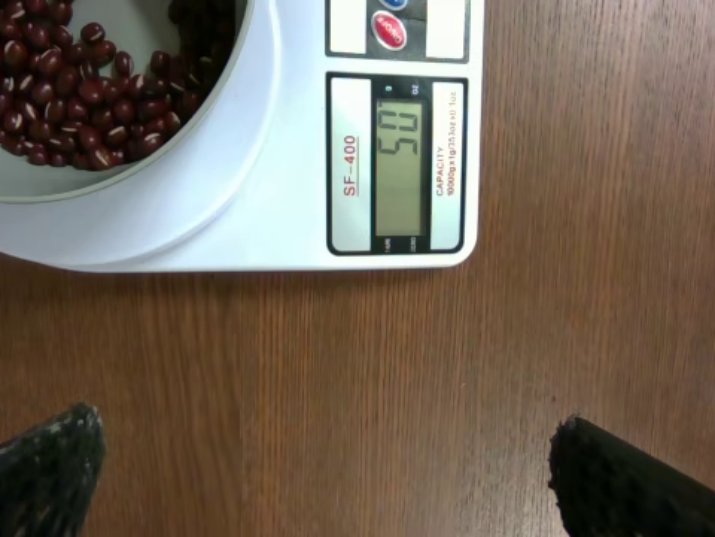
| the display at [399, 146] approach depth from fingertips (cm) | 11.9 |
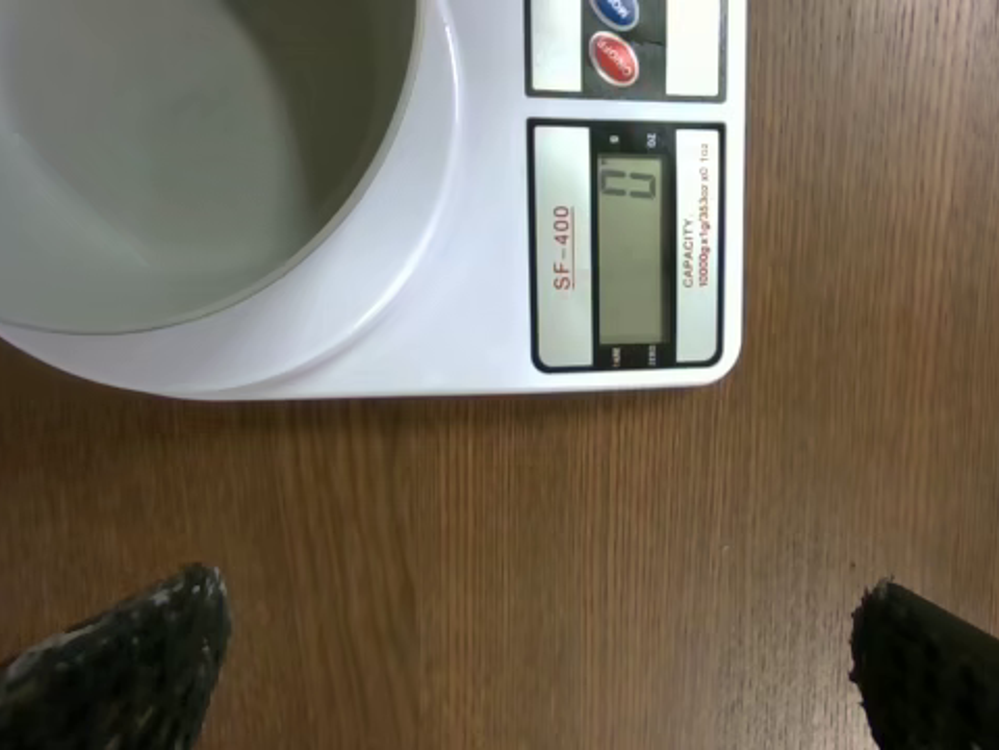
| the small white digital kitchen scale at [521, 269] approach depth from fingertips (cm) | 10.8 |
